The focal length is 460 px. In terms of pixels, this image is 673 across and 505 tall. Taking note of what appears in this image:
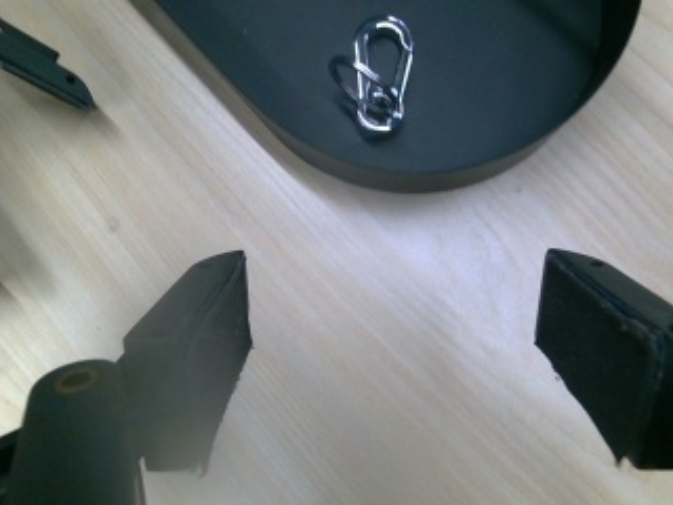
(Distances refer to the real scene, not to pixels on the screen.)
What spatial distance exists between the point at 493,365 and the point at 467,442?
0.030 meters

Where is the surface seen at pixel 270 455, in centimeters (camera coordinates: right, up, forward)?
(-2.4, -7.5, 17.0)

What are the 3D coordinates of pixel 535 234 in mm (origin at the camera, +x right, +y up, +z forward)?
(76, 7, 171)

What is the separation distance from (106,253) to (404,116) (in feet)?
0.433

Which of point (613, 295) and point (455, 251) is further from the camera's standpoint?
point (455, 251)

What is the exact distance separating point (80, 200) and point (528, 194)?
180mm

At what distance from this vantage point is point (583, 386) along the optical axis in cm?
8.3

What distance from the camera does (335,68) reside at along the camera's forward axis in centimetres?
18.8

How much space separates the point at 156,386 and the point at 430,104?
152mm

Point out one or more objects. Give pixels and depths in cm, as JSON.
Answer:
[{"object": "carabiners", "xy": [377, 72], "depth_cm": 18.6}]

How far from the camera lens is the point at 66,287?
0.611ft

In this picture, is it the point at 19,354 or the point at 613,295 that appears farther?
the point at 19,354

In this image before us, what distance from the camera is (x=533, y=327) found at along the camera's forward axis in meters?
0.167

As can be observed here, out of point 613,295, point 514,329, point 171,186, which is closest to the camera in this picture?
point 613,295

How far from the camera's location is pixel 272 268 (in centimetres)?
17.9

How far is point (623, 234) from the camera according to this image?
168mm

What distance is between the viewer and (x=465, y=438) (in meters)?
0.164

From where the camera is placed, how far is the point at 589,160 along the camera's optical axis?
173 mm
